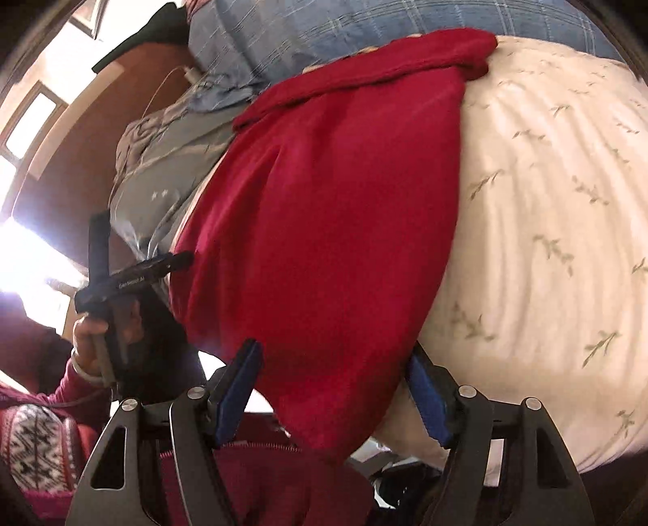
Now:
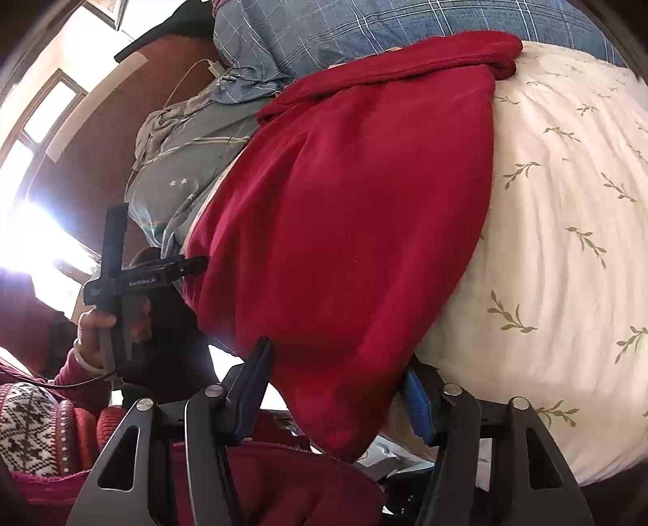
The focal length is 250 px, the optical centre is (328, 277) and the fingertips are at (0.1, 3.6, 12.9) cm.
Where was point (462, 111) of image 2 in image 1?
[429, 118]
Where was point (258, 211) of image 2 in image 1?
[237, 223]
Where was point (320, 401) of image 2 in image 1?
[309, 403]
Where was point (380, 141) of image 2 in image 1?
[352, 150]
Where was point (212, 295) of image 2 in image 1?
[197, 303]
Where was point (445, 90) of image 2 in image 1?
[414, 95]
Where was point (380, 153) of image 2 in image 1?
[352, 162]
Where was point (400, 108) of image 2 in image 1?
[370, 115]
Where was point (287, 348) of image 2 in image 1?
[274, 350]
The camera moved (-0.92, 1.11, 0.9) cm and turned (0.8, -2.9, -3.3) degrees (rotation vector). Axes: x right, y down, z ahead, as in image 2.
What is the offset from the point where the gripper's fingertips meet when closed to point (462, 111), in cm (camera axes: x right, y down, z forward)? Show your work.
In image 1: (429, 118)
Lens distortion: too large to triangulate
Depth by eye ≈ 11.8 cm
Right of the camera ≈ 8.7 cm
Down from the camera ≈ -10.7 cm
From the fingertips = (right, down, depth) - fingertips = (8.7, -10.7, 11.8) - (0.1, 3.6, 12.9) = (8.6, -14.3, -1.1) cm
Between the fingers? no
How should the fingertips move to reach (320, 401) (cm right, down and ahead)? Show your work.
In image 1: (309, 403)
Lens distortion: too large to triangulate
Depth by eye ≈ 11.8 cm
Right of the camera ≈ -0.4 cm
Down from the camera ≈ 6.4 cm
From the fingertips = (right, down, depth) - fingertips = (-0.4, 6.4, 11.8) - (0.1, 3.6, 12.9) = (-0.5, 2.8, -1.1) cm
Between the fingers? no
